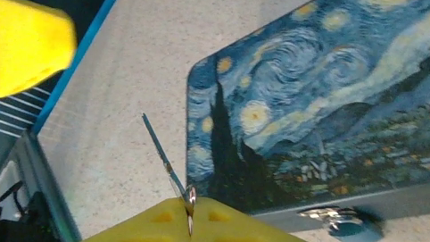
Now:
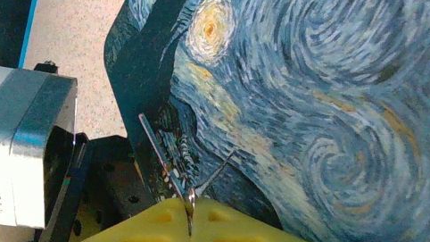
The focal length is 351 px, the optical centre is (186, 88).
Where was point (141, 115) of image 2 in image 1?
moved
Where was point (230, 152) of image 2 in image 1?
moved
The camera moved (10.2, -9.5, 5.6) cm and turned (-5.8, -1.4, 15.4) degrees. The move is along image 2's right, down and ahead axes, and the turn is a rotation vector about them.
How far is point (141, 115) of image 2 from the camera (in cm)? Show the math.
Same point in image 1: it moved, so can't triangulate
Estimated depth ≈ 14.3 cm
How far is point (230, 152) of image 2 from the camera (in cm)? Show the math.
Same point in image 1: it moved, so can't triangulate
Estimated depth ≈ 10.1 cm
